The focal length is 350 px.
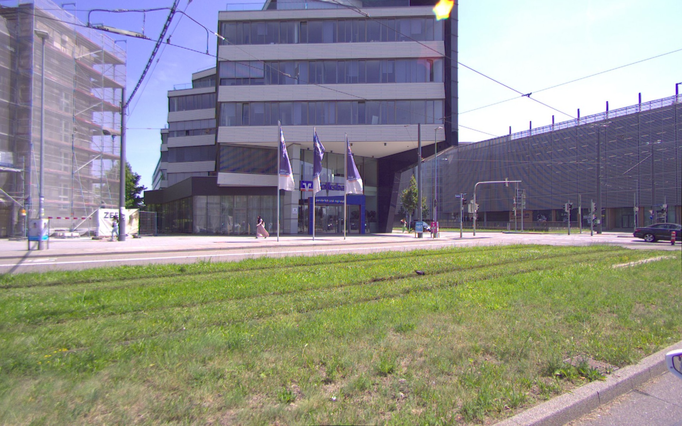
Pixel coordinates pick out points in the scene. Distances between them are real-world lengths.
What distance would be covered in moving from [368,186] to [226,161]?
15667 mm

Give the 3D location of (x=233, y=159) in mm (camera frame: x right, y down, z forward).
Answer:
(-10390, -5106, 33044)

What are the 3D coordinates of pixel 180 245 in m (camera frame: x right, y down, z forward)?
(-7.33, 1.30, 15.76)

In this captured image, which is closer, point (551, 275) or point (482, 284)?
point (482, 284)

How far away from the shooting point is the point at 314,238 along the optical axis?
22.2 meters

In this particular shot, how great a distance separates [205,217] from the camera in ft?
115

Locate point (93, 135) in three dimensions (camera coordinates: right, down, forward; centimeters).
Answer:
(-1938, -598, 2714)

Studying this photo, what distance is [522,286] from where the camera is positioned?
278 inches

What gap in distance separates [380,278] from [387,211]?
31056mm

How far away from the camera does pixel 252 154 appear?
33691mm

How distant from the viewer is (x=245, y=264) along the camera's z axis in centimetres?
1062

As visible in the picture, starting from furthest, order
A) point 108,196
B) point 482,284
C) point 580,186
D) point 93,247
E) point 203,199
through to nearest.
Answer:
point 580,186 → point 203,199 → point 108,196 → point 93,247 → point 482,284

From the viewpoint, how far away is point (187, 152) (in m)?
51.1

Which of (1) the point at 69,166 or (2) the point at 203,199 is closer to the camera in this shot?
(1) the point at 69,166

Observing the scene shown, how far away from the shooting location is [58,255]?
12.8 meters

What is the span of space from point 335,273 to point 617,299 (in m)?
5.46

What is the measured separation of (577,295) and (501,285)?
135 centimetres

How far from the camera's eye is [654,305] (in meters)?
5.71

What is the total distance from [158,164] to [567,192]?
88.3 metres

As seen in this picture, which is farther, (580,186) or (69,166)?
(580,186)

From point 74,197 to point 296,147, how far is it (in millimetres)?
18104

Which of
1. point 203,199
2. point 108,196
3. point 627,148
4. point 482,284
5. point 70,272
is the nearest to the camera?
point 482,284

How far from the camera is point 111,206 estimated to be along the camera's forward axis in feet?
92.9
